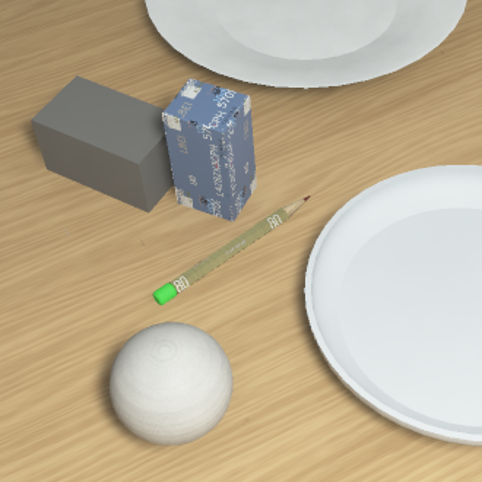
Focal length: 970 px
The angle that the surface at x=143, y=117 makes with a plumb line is 90°.
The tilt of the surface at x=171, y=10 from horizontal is 22°.
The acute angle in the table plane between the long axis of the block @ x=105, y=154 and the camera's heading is 54°.
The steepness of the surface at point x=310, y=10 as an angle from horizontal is 0°.
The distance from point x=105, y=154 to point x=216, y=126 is 7 centimeters.
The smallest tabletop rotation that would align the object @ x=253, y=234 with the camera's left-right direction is 39°.
